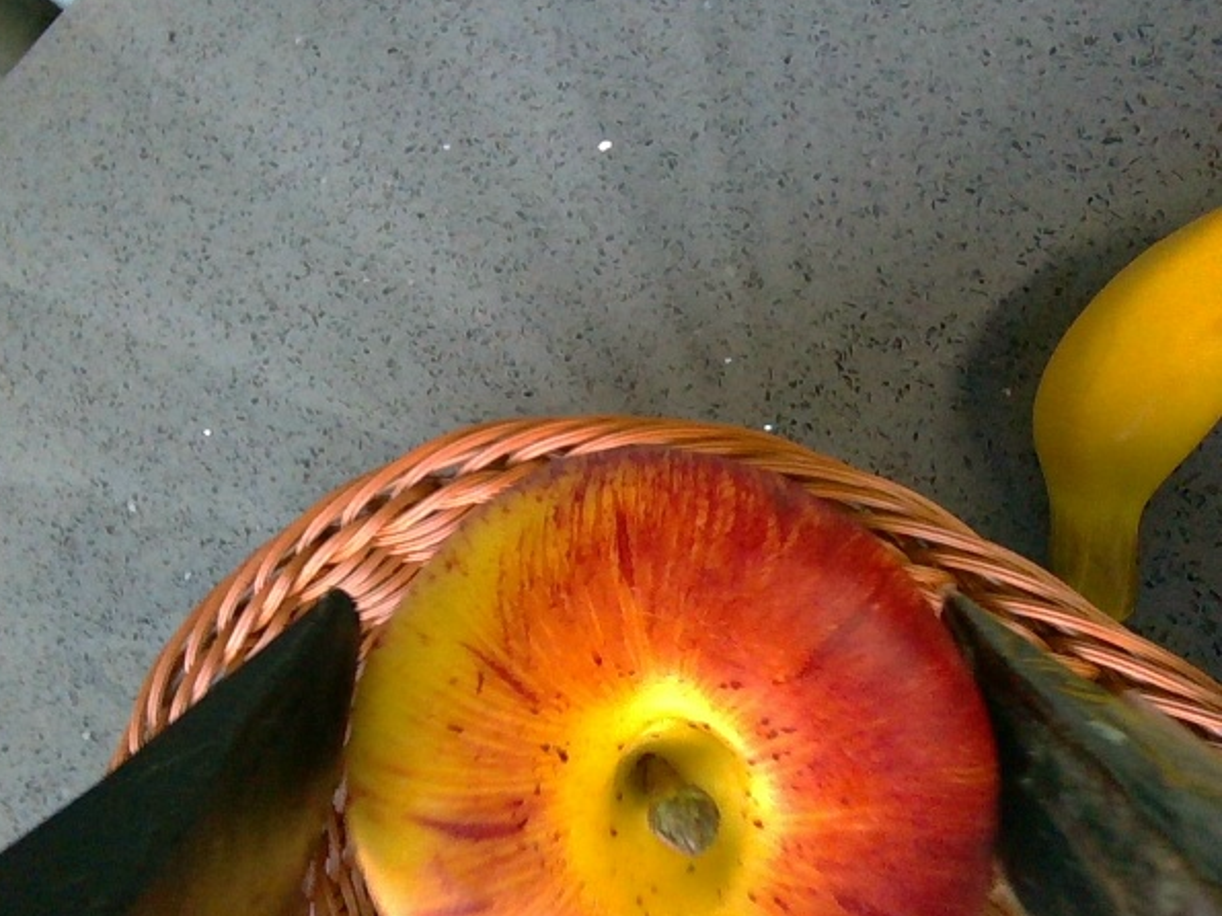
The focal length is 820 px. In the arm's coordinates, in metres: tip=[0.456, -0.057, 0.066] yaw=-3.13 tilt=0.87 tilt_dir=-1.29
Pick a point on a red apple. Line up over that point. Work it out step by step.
Red apple: pixel (662, 697)
Where the gripper would land: (635, 620)
Error right in the image ~ 0.006 m
Error up in the image ~ -0.010 m
Image right, in the arm's axes = (cos(yaw), sin(yaw)) = (cos(-3.13), sin(-3.13)) = (-1.000, -0.012)
Image up, in the arm's axes = (-sin(yaw), cos(yaw)) = (0.012, -1.000)
Move = error right * image right + error up * image up = 0.006 * (-1.000, -0.012) + (-0.010) * (0.012, -1.000) = (-0.006, 0.010) m
New position = tip + move = (0.456, -0.057) + (-0.006, 0.010) = (0.450, -0.047) m
Distance to move = sqrt((-0.006)**2 + 0.010**2) = 0.012 m
Lined up before the move (within 0.02 m)? 0.012 < 0.02, so yes
